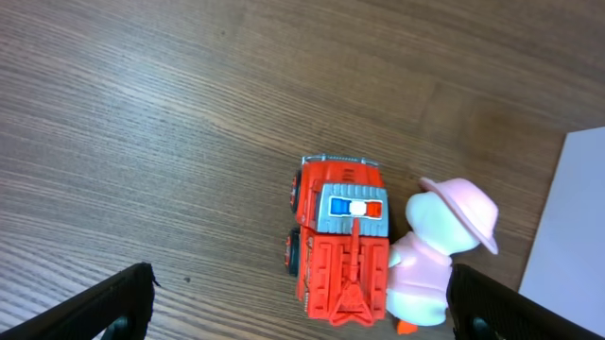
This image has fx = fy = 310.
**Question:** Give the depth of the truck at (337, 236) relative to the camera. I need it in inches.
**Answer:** 6.7 inches

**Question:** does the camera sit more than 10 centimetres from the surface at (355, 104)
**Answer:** Yes

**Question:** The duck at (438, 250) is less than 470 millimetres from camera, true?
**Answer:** Yes

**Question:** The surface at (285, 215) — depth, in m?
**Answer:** 0.235 metres

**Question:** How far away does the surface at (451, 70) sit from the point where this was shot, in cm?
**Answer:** 25.6 centimetres

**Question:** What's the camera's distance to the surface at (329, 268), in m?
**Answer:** 0.168 metres

